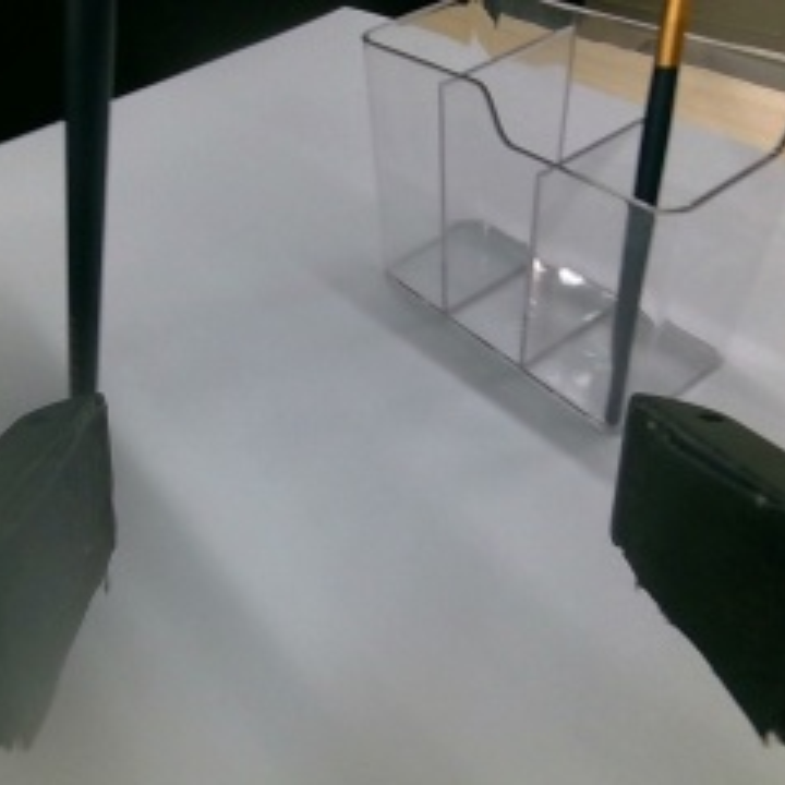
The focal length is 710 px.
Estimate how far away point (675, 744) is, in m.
0.169
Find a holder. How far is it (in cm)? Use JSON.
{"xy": [498, 279], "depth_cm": 24.2}
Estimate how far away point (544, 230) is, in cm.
21.0
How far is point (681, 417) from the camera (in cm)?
8.7
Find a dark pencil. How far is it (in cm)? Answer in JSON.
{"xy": [662, 93], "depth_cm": 20.5}
